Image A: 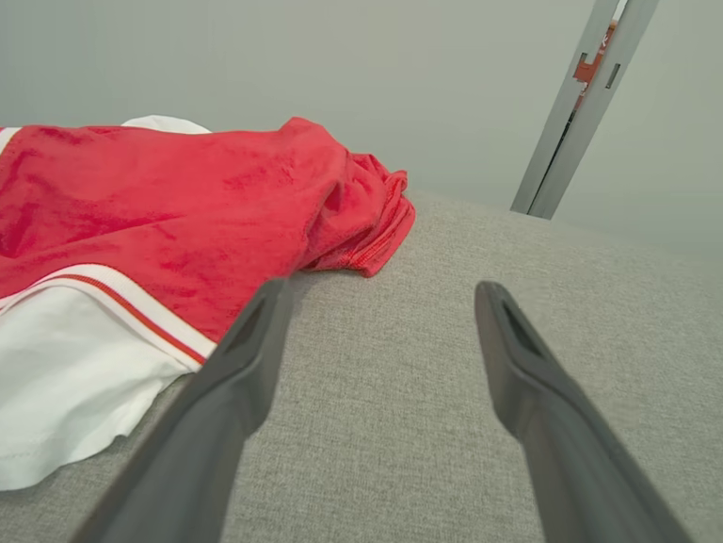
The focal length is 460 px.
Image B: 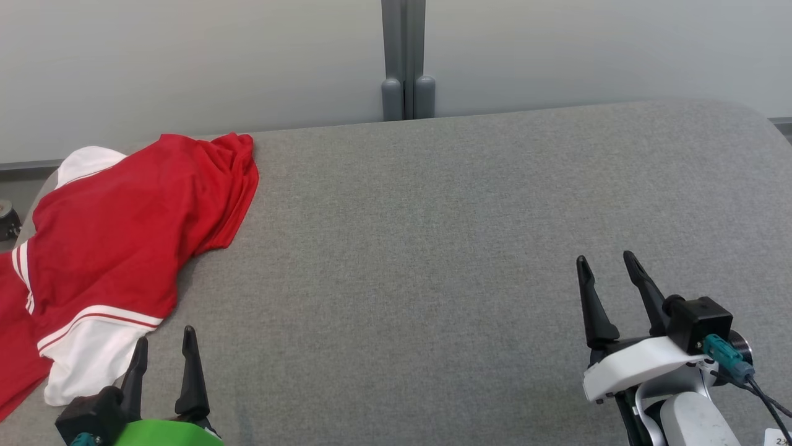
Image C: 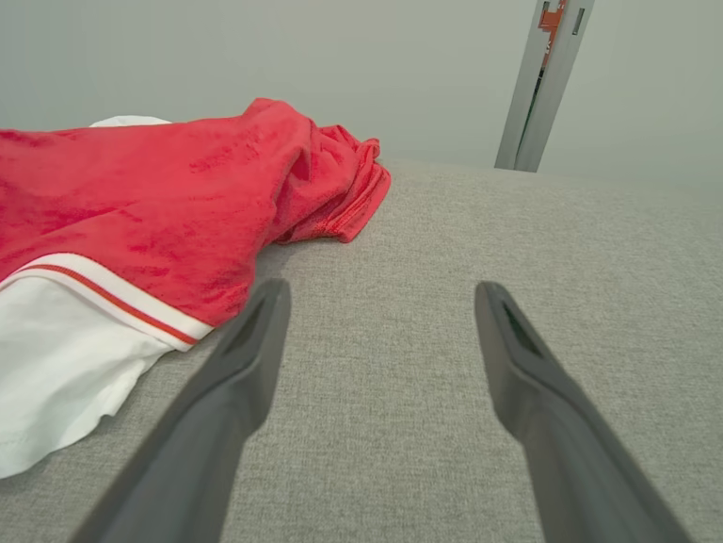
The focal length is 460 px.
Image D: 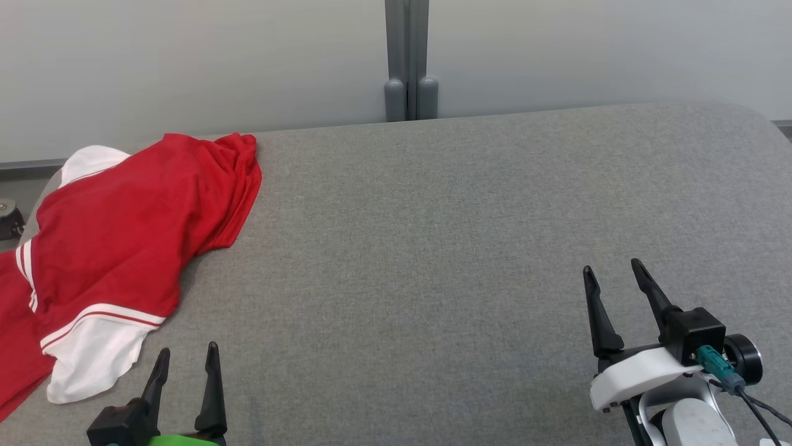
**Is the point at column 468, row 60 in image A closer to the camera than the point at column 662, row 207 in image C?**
no

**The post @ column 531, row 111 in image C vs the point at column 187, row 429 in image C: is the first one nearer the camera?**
no

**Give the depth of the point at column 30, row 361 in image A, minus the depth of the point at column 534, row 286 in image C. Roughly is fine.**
-11 cm

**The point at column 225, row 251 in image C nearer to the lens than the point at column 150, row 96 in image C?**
yes

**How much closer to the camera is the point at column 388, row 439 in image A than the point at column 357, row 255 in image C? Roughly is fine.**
8 cm

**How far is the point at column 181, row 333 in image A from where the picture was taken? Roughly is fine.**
22 cm

